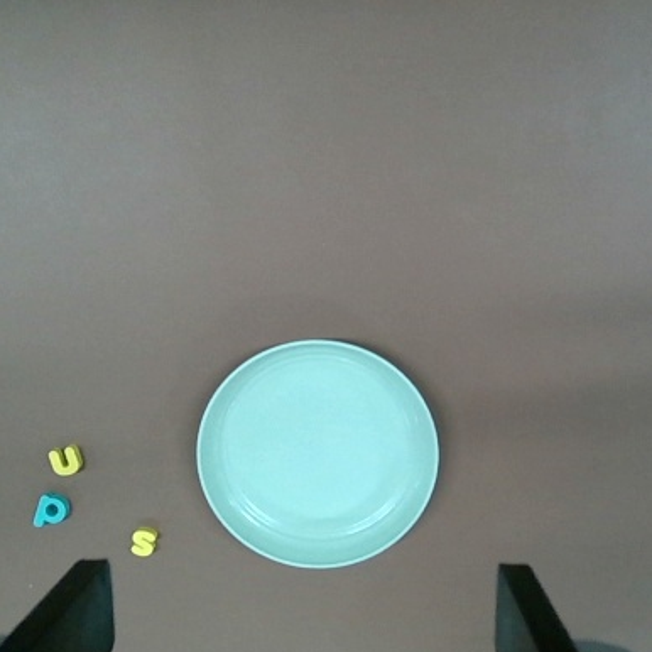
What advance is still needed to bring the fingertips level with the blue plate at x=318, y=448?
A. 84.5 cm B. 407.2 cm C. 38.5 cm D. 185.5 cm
C

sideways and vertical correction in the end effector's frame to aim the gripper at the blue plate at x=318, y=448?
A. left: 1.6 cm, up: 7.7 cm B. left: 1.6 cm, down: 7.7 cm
B

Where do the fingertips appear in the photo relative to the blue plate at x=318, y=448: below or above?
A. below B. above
A

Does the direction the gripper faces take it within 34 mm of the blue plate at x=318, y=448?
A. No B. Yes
A

